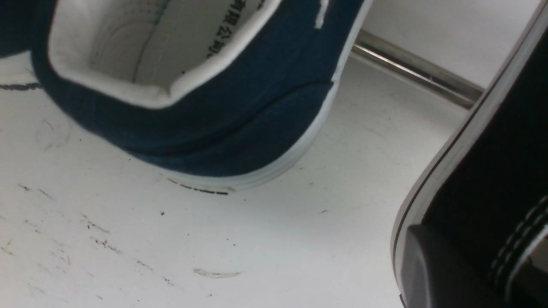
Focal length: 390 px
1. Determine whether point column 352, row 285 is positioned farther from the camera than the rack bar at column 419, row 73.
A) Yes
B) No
A) Yes
